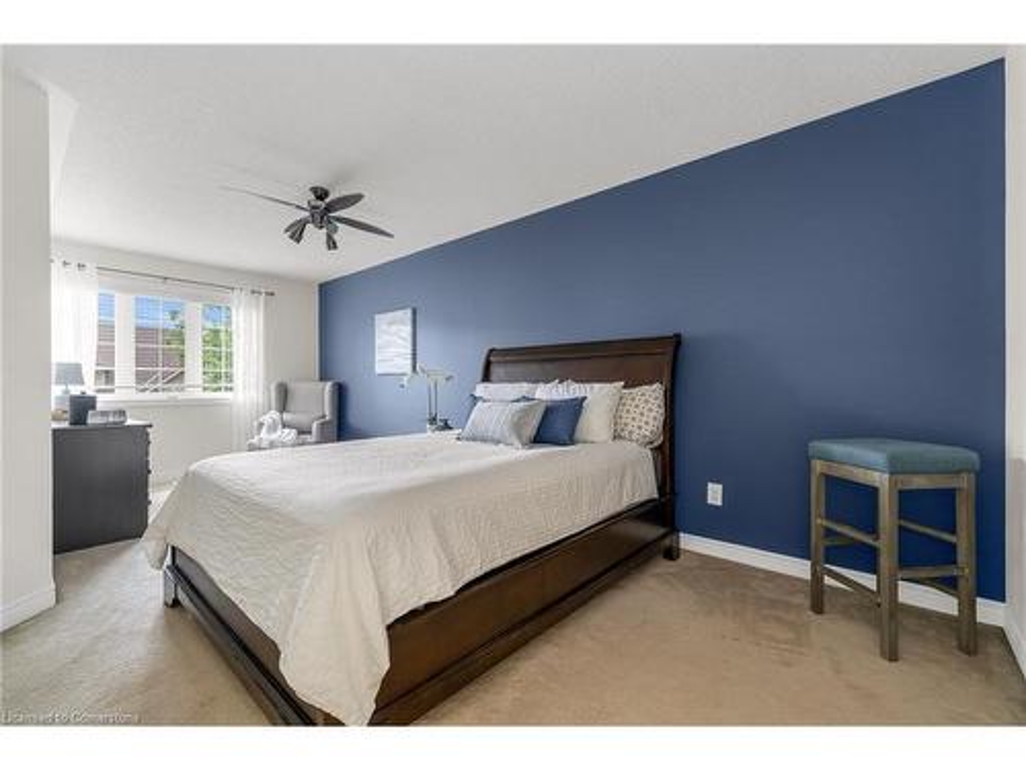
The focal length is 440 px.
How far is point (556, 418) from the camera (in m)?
2.619
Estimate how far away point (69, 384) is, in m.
3.152
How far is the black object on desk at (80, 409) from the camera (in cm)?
291.4
